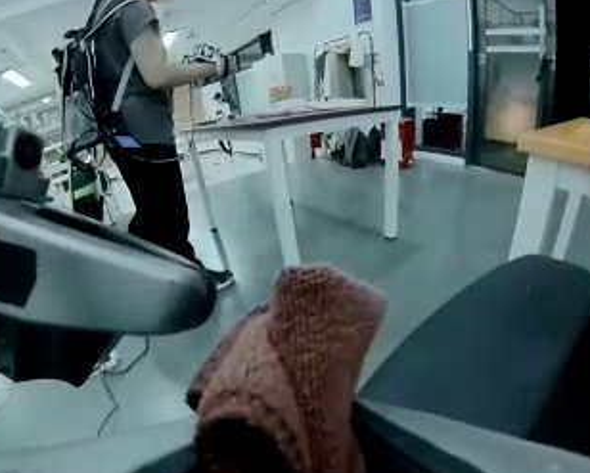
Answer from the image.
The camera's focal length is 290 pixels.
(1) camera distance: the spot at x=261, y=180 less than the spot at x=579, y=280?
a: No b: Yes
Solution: a: No
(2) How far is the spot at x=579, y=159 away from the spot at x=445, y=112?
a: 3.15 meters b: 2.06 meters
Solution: a: 3.15 meters
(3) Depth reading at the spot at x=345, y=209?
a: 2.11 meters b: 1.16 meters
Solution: a: 2.11 meters
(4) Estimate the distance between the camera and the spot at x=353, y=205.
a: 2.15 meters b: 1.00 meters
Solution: a: 2.15 meters
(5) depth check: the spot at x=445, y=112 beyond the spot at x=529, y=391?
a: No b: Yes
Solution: b: Yes
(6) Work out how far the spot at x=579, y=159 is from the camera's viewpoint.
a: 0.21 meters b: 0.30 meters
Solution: b: 0.30 meters
